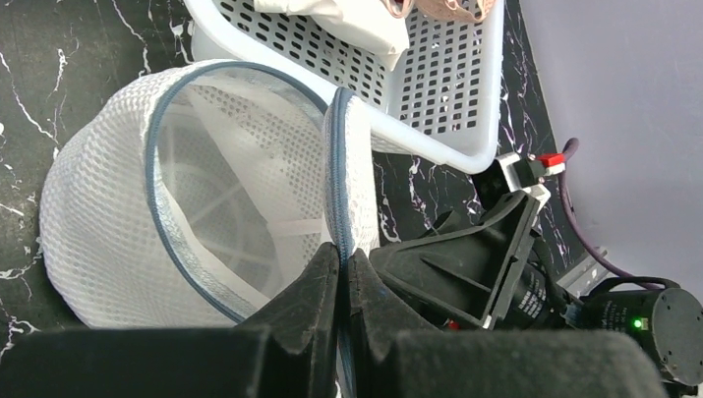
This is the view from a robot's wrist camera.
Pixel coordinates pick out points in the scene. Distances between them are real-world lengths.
- dist point (306, 173) to point (98, 274): 5 inches
- depth excess of point (84, 39) over point (365, 201): 4 inches
- the laundry bag at pixel (97, 200) depth from viewpoint: 8 inches
- estimated depth of point (227, 136): 8 inches
- additional distance point (429, 183) beyond point (306, 173): 10 inches
- camera-to-point (536, 177) distance: 13 inches
- point (98, 274) distance to camera: 9 inches
